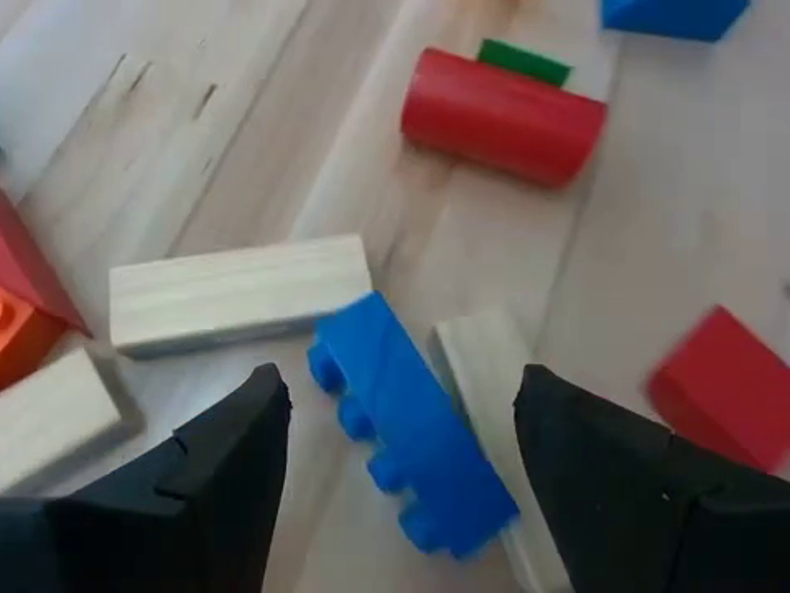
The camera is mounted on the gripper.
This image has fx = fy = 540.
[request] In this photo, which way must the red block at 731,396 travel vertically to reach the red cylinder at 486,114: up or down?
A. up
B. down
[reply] A
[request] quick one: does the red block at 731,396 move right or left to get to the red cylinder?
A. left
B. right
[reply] A
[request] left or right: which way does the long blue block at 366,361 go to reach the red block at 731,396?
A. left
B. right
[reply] B
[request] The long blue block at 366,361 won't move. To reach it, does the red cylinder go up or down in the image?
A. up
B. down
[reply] B
